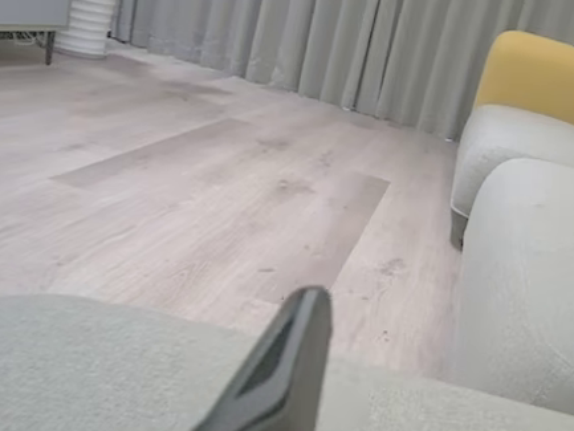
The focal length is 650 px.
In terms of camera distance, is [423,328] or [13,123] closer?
[423,328]

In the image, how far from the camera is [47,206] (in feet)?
5.082

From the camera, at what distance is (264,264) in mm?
1460

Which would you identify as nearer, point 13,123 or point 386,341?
point 386,341

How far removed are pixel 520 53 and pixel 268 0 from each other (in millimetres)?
1539

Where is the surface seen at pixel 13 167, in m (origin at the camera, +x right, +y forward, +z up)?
(-0.624, 1.727, 0.109)

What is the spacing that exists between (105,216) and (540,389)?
3.851 ft

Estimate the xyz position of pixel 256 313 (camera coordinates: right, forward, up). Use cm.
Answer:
(-5.3, 124.7, -18.3)

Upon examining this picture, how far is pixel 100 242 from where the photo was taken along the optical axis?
142.8 cm

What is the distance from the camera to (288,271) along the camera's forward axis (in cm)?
145.5

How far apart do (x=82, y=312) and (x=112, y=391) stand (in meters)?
0.109

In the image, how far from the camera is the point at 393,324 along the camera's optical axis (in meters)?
1.306

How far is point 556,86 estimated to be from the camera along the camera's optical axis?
8.617 feet

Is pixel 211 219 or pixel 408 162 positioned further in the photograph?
pixel 408 162

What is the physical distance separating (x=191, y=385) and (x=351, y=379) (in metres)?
0.099

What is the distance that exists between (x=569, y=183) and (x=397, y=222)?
2.447 feet

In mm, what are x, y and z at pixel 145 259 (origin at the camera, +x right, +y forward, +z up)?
(-269, 1382, -88)

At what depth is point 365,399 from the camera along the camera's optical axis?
0.386 m

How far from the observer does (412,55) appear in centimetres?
357.0

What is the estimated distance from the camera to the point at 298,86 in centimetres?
376.9

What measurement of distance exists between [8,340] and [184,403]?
11.7cm

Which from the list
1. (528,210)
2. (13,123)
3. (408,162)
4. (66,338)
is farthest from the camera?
(408,162)

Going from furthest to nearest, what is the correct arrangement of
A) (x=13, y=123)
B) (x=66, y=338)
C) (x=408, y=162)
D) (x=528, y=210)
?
(x=408, y=162) → (x=13, y=123) → (x=528, y=210) → (x=66, y=338)
